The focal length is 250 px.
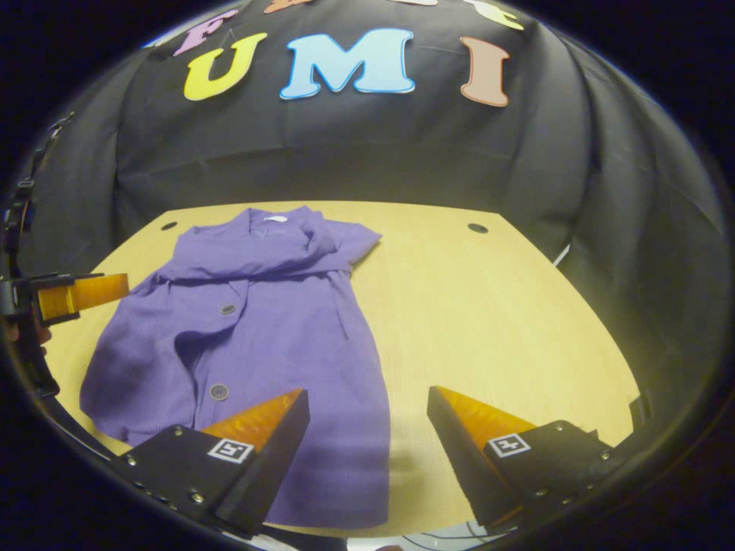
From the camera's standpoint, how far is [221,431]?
0.246 ft

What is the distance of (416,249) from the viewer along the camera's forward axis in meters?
0.44

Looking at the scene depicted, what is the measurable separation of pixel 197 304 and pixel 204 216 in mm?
479

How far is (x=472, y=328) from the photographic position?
0.28 m

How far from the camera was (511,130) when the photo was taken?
1.595 feet

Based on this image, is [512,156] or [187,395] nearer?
[187,395]

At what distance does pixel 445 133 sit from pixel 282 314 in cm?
61.7

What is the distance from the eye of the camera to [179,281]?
29.7 centimetres

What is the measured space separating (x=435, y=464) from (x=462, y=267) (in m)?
0.34

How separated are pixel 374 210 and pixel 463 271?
12.61 inches

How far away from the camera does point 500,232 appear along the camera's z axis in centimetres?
54.6

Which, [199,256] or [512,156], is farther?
[512,156]

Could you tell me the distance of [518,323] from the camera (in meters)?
0.28

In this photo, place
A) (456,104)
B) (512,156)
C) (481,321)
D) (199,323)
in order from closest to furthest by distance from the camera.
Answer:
(199,323)
(481,321)
(456,104)
(512,156)

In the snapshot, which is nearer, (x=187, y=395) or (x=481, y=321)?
(x=187, y=395)

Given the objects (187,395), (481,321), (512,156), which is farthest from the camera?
(512,156)

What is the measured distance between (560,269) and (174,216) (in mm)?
1292

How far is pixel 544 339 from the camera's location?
0.846 feet

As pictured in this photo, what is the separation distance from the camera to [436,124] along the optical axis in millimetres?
504

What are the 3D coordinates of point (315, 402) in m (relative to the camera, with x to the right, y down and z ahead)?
(-0.046, 0.126, 0.185)

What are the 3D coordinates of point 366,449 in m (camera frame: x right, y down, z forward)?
(-0.001, 0.155, 0.147)

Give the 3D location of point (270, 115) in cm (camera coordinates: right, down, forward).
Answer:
(-26.1, -49.8, 49.4)

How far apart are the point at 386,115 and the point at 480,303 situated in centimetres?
54.4
